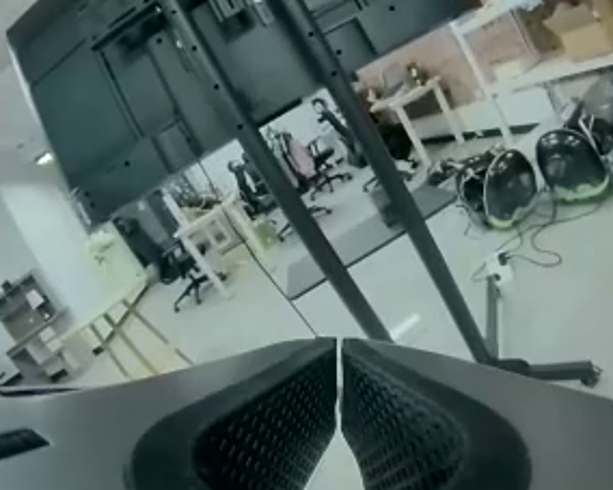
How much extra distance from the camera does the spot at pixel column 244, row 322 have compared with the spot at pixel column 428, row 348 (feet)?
4.0 feet

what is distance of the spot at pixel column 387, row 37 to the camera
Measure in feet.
2.0 feet

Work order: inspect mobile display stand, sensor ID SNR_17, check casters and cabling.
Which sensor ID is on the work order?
SNR_17

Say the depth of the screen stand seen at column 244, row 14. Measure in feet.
2.0 feet

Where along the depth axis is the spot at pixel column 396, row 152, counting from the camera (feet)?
10.3 feet

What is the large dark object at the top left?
It is the back of a large screen mounted on a stand.

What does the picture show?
A tilted view from a gripper of an office or workshop space, with a large screen on a wheeled stand in front of desks and office chairs.

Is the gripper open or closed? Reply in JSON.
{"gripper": "closed"}

